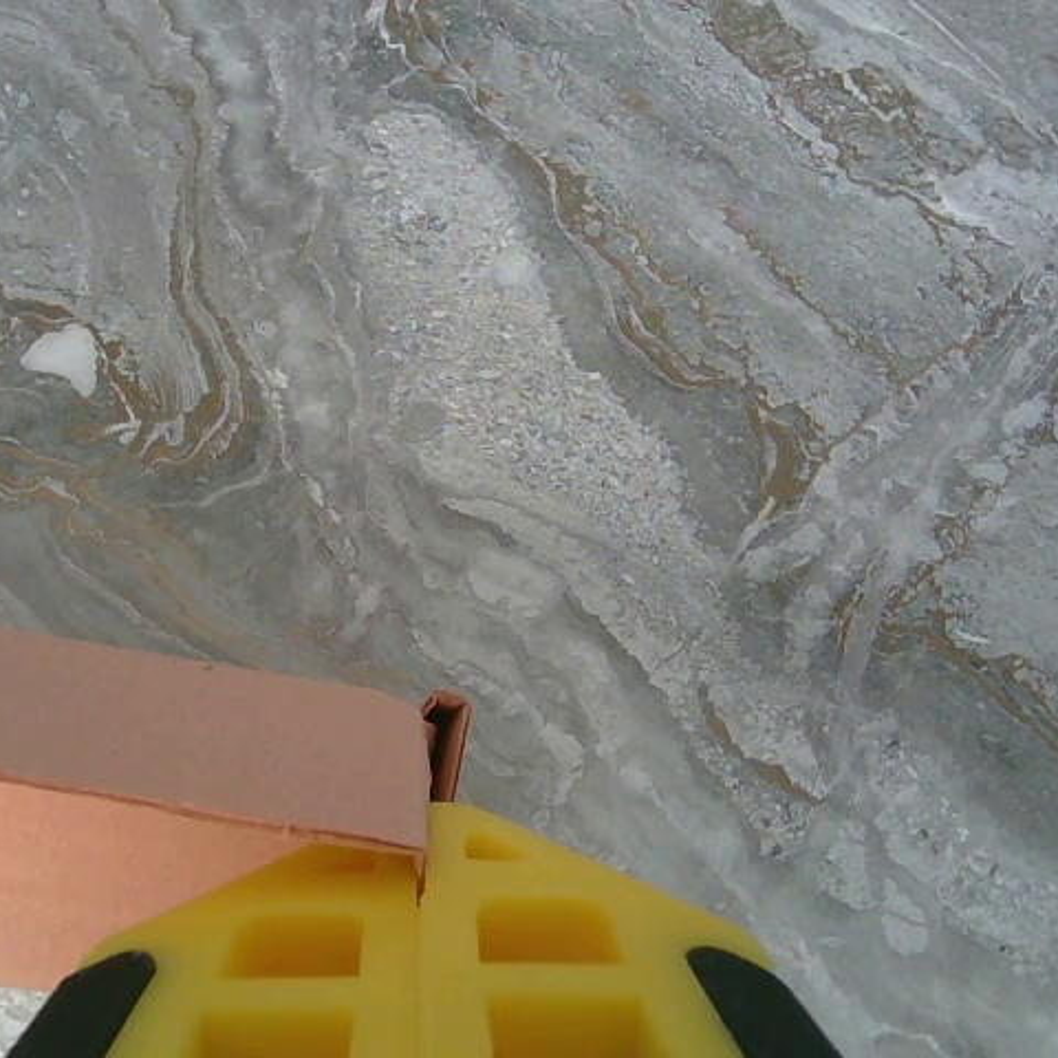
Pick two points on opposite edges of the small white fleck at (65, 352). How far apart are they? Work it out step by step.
Actual span ≈ 1.8 cm
Edge pixels: (38, 339), (96, 366)
Span in the image = sqrt((96 - 38)^2 + (366 - 339)^2) = 64 px
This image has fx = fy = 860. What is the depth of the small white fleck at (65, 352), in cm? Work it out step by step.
Depth = focal length * actual span / span in the image = 860 * 1.8 / 64 = 24.2 cm
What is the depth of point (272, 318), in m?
0.24
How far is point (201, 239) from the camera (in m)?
0.24
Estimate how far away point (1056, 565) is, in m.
0.24
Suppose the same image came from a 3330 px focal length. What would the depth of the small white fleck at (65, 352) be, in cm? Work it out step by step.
Depth = focal length * actual span / span in the image = 3330 * 1.8 / 64 = 93.7 cm
